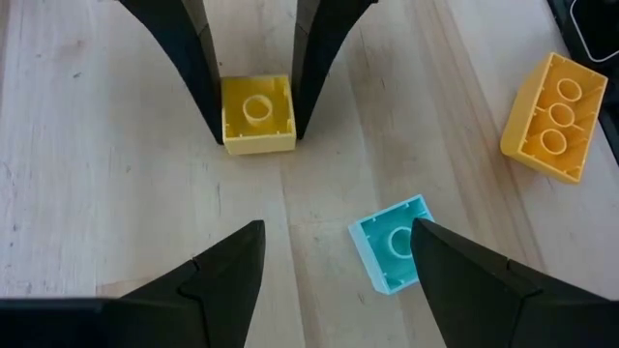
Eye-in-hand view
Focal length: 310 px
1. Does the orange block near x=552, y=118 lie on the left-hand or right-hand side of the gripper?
right
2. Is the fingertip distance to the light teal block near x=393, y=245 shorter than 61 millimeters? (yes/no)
yes
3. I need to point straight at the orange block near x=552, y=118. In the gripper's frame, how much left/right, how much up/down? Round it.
right 11 centimeters and up 3 centimeters
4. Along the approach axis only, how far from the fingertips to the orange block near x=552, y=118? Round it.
approx. 6 centimeters
